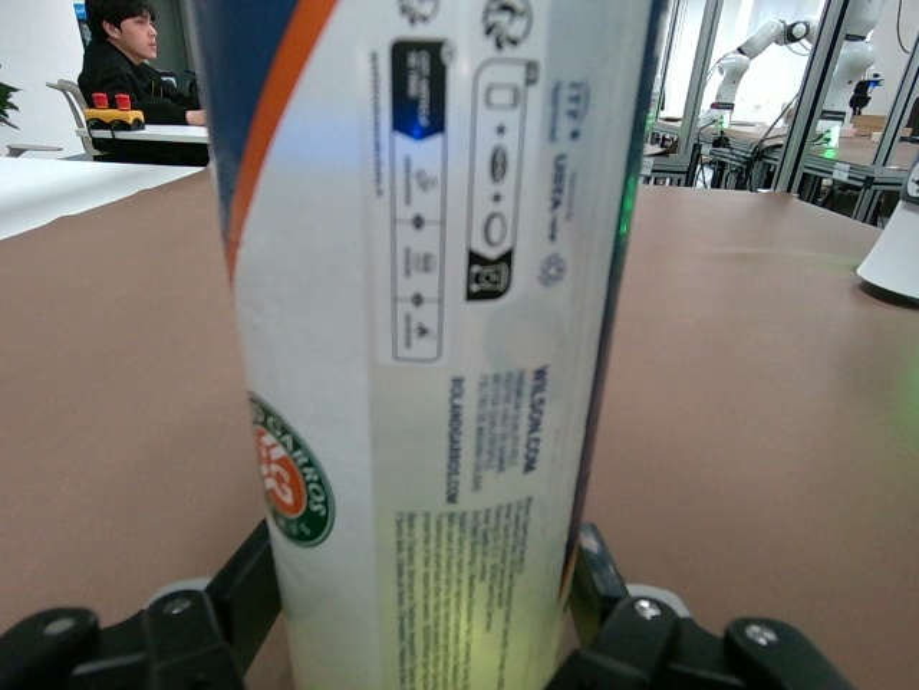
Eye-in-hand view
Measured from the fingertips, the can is 0.131 m away.
